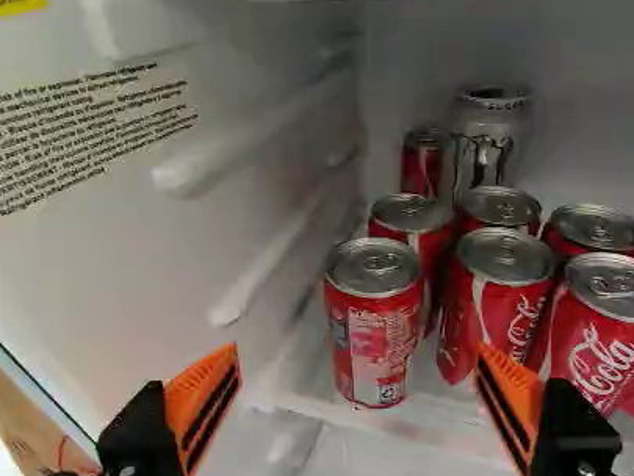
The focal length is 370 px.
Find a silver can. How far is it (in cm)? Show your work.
Pixel: (489, 126)
Endpoints: (454, 143), (528, 137)
Size in pixels = √((528 - 454)² + (143 - 137)²) = 74 px
True size ≈ 5.6 cm
Depth = focal length × true size / size in pixels = 370 × 5.6 / 74 = 28.0 cm
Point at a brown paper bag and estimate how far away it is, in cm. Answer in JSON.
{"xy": [41, 447], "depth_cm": 44.7}
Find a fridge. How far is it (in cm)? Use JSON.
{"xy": [116, 152], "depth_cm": 13.5}
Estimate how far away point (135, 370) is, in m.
0.162
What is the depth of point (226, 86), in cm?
18.3
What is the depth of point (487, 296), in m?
0.198
